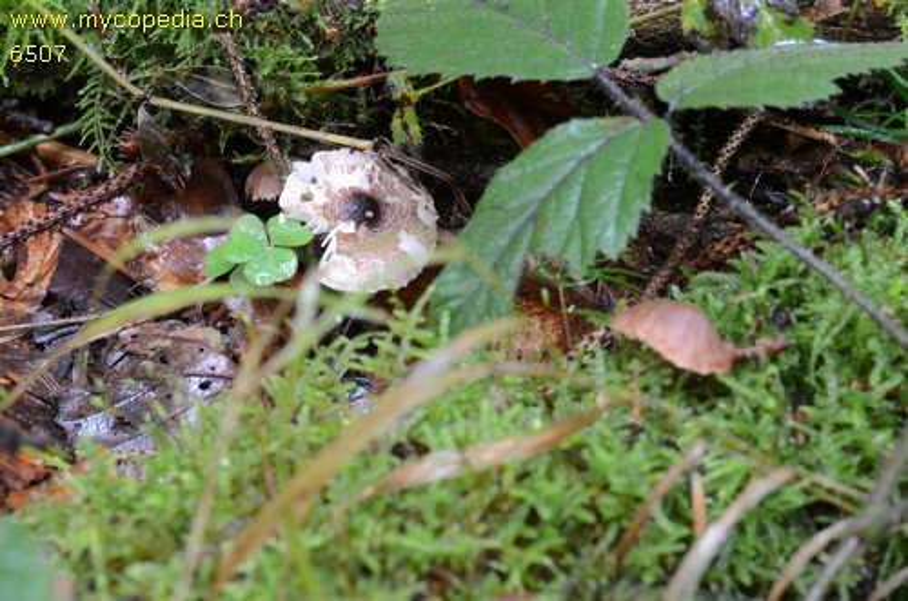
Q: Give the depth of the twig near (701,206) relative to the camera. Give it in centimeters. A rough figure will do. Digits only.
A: 30
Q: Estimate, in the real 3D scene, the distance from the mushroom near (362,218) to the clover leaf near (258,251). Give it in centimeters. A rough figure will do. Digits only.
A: 3
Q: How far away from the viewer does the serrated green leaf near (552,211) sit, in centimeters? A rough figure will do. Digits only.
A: 24
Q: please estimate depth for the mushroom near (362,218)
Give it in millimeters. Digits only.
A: 341
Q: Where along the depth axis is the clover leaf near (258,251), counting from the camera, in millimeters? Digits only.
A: 333
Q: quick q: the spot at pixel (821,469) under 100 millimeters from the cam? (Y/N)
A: N
